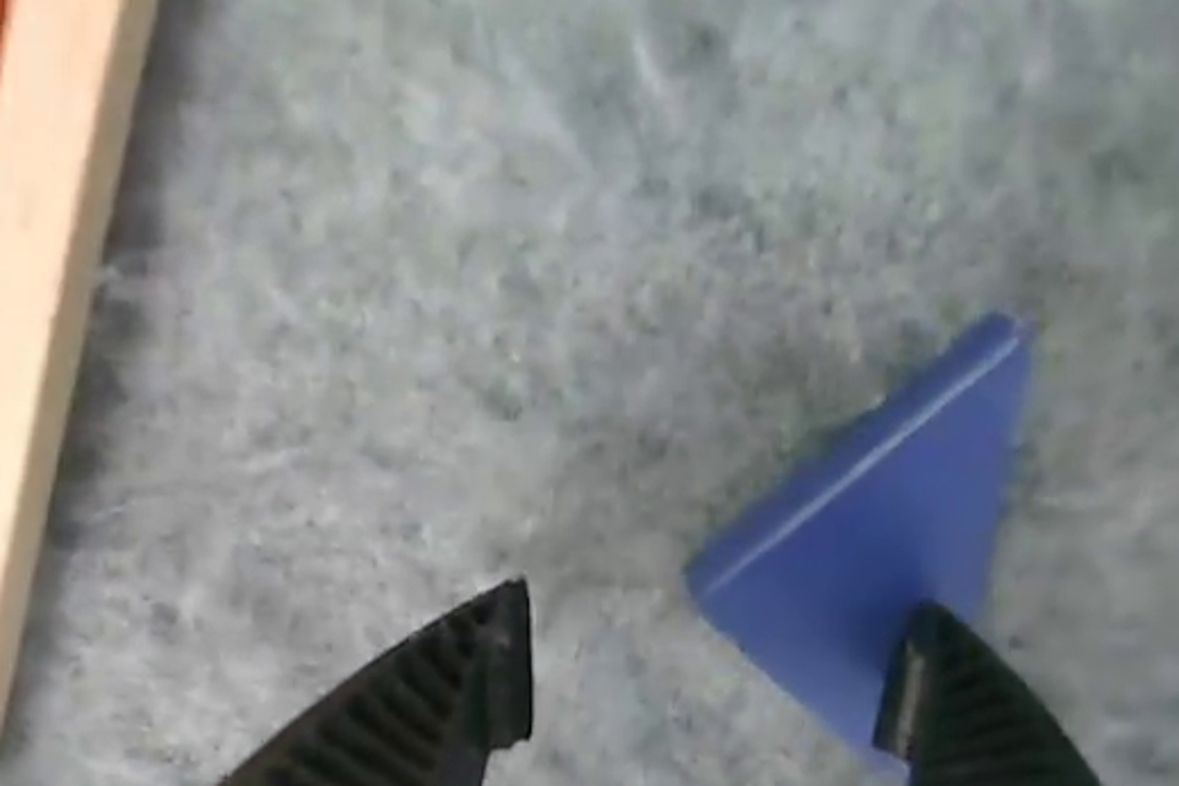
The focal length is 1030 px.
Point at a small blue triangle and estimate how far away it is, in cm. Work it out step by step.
Position in the image: (880, 525)
Edges: (773, 678), (1023, 397)
Size in pixels = √((1023 − 773)² + (678 − 397)²) = 376 px
Physical size ≈ 4.3 cm
Depth = focal length × physical size / size in pixels = 1030 × 4.3 / 376 = 11.8 cm
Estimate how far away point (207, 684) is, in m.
0.133
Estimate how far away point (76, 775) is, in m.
0.139
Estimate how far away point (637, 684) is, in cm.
13.4
